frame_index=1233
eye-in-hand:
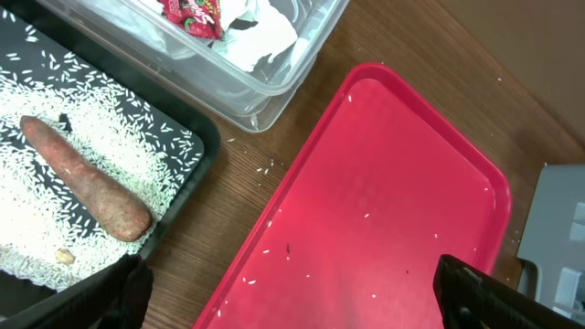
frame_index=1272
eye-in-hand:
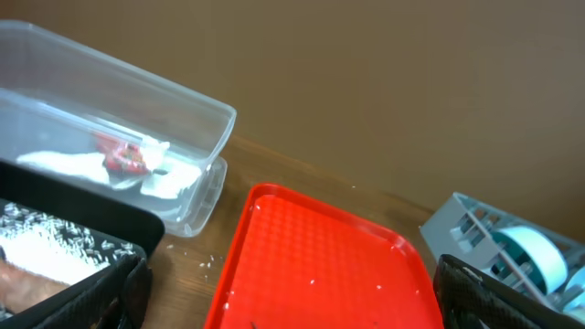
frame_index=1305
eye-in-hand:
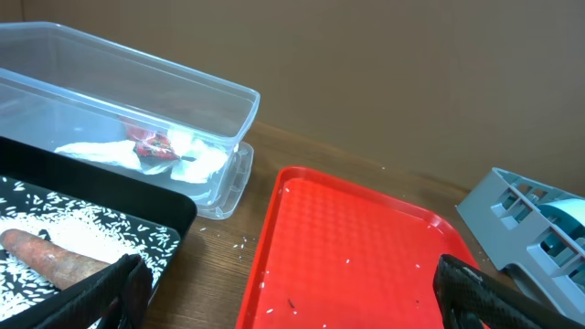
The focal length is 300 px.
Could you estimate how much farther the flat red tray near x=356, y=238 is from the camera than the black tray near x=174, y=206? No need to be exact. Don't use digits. ninety-two millimetres
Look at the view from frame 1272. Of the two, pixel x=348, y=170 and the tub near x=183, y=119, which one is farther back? pixel x=348, y=170
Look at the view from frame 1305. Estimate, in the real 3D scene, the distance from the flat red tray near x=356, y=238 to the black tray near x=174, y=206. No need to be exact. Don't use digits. two hundred thirty-one millimetres
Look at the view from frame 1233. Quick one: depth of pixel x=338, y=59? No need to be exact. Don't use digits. three hundred fifty-one millimetres
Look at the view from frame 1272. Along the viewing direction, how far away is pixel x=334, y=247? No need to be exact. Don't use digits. four hundred thirty-seven millimetres
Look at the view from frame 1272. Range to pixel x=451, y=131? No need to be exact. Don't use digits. six hundred eight millimetres
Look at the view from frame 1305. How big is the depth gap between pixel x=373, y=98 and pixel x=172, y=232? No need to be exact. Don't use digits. two hundred seventy-four millimetres
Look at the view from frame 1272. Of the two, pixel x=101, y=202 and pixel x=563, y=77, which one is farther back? pixel x=563, y=77
